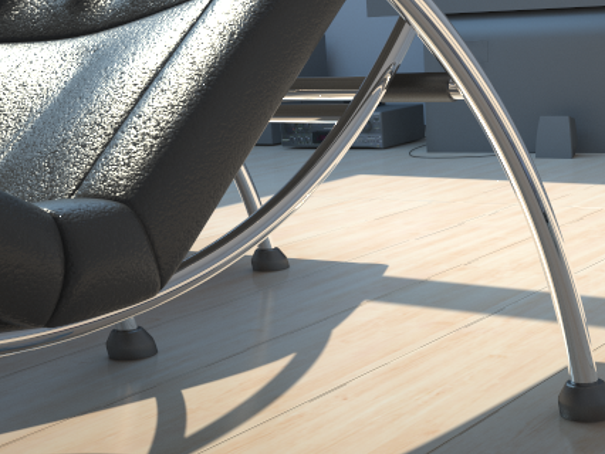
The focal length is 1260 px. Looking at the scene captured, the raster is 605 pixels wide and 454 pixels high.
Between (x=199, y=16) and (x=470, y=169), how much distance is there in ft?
9.52

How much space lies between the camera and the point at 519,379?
169 centimetres

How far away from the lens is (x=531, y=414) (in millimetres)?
1544

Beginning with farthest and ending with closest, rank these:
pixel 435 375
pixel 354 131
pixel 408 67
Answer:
1. pixel 408 67
2. pixel 435 375
3. pixel 354 131

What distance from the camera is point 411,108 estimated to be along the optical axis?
4.86m

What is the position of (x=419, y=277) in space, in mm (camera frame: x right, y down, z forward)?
(222, 96, 2392)

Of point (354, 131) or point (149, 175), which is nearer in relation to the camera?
point (149, 175)

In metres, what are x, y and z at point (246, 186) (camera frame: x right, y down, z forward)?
(-0.11, -0.08, 2.49)

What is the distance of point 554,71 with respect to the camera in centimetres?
419

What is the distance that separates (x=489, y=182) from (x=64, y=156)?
8.76 feet

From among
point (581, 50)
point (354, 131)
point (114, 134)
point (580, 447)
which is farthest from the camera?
point (581, 50)

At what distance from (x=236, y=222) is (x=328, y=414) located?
64.1 inches

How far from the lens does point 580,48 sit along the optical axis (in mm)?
4136

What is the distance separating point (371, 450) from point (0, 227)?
2.39 feet

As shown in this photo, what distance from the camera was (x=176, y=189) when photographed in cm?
98

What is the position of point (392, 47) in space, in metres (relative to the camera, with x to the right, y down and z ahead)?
(0.09, -0.18, 1.25)

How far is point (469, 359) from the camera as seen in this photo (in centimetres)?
181

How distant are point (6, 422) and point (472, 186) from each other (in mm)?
2076

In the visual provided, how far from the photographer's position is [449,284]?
2.31 meters

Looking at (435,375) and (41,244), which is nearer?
(41,244)

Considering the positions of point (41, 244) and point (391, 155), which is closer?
point (41, 244)

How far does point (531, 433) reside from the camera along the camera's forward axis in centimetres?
148

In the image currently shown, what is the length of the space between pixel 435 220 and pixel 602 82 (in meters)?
1.37
